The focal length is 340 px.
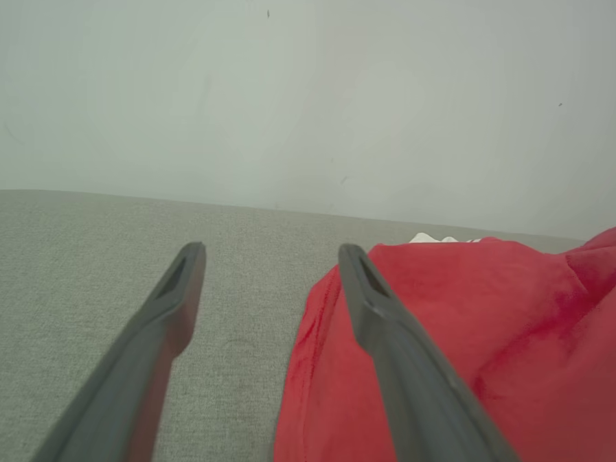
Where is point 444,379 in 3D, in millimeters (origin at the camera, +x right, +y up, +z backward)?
(27, -29, -68)

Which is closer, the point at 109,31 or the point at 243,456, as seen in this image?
the point at 243,456

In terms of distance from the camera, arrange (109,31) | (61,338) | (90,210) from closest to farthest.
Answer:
(61,338) → (90,210) → (109,31)

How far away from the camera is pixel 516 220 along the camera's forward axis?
0.775 meters

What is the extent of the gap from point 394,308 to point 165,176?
1.852 ft

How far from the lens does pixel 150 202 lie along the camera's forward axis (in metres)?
0.391

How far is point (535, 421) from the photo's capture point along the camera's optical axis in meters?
0.193

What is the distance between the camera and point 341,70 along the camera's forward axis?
1.828ft

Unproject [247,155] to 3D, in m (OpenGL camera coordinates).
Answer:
(-0.107, 0.134, -0.582)

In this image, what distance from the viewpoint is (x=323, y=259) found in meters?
0.345

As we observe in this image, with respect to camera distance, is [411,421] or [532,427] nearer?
[411,421]

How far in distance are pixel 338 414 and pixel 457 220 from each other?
63.7cm

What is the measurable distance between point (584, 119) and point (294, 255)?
69.1cm

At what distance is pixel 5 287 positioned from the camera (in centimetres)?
22.2

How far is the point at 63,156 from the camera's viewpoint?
50.9cm

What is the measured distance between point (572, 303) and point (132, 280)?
0.337m

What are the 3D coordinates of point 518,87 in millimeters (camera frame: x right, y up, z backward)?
(369, 254, -638)

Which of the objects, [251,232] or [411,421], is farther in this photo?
[251,232]

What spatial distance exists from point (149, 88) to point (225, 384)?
1.590ft

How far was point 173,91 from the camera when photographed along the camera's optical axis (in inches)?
20.07

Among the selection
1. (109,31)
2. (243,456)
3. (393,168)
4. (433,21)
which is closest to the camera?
(243,456)

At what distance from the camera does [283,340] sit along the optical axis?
9.36 inches

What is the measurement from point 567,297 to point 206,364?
0.264 metres
